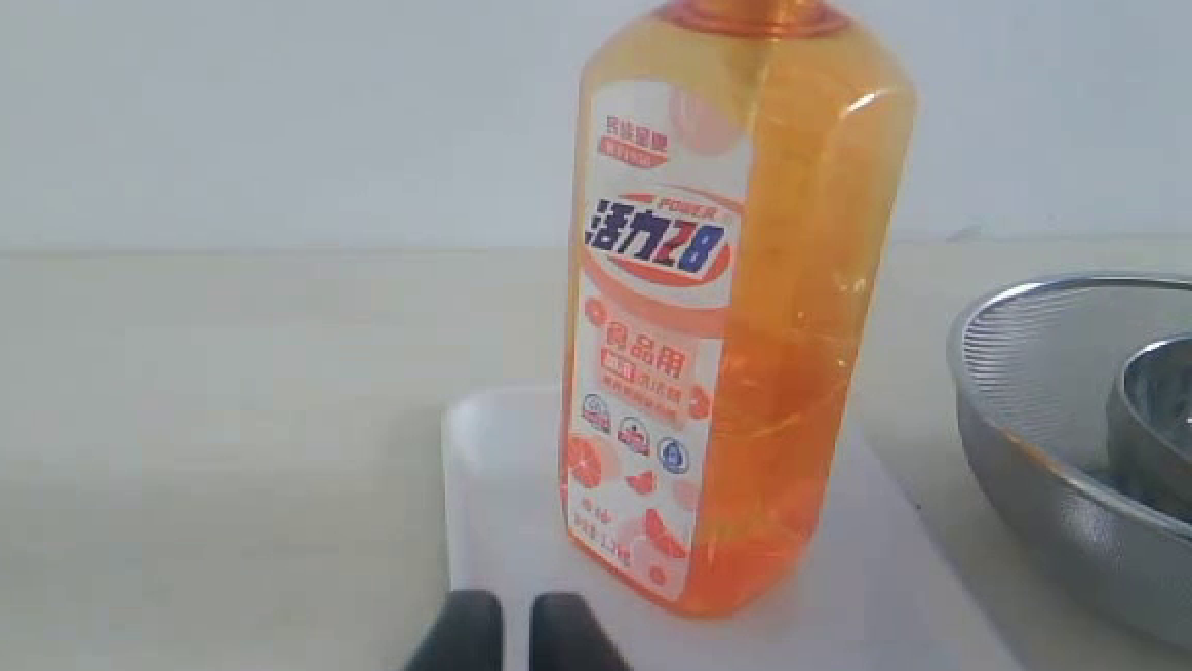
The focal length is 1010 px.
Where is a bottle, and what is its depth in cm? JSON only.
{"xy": [743, 128], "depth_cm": 27.5}
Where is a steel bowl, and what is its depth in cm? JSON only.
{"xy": [1039, 351], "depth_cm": 45.2}
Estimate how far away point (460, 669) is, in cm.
9.4
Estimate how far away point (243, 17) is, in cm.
58.1
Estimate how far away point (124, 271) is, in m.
0.640
